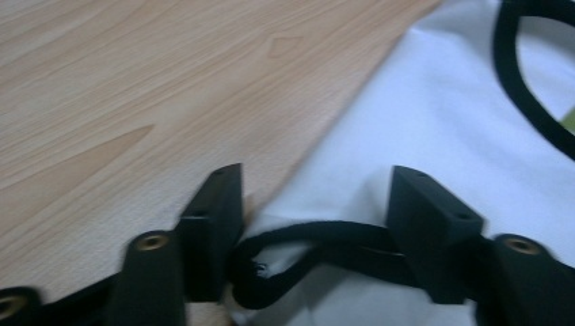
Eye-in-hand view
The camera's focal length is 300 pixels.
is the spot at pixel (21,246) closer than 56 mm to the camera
nope
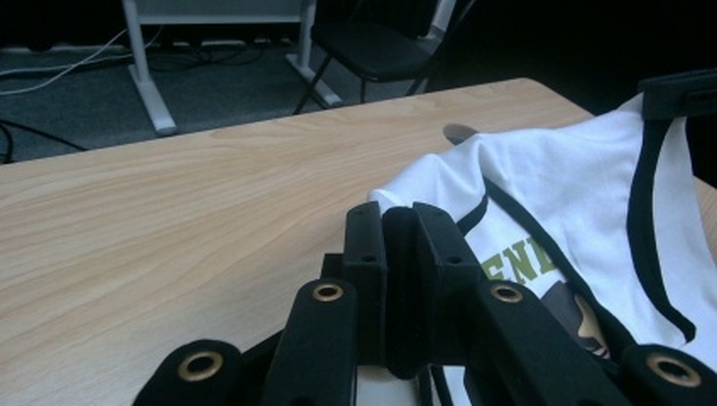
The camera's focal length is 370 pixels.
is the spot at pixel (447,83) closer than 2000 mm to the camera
yep
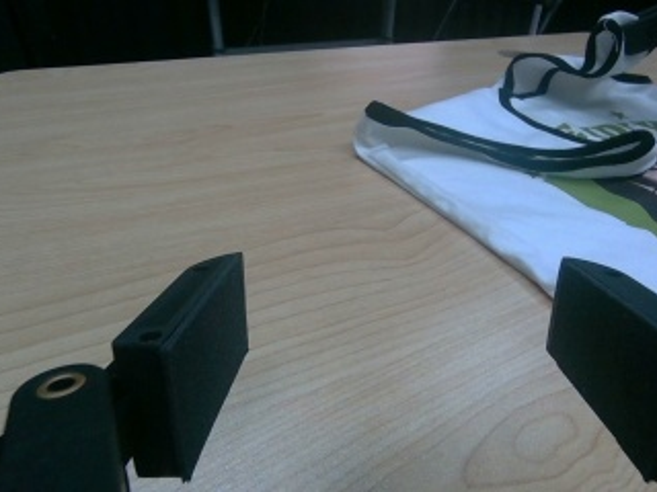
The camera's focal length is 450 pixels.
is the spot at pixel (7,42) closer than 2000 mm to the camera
yep
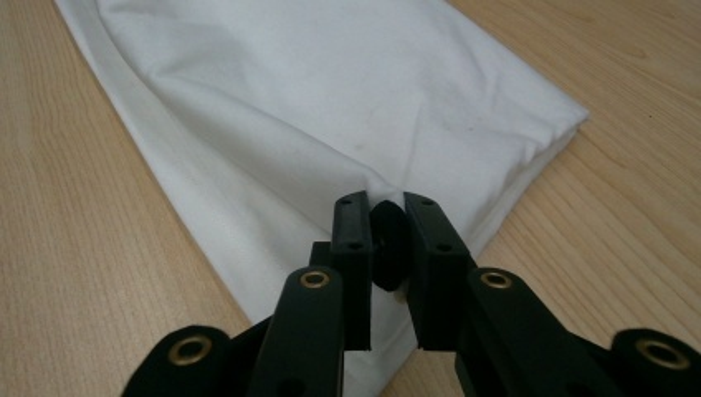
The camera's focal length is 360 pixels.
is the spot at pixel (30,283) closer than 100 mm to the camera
nope
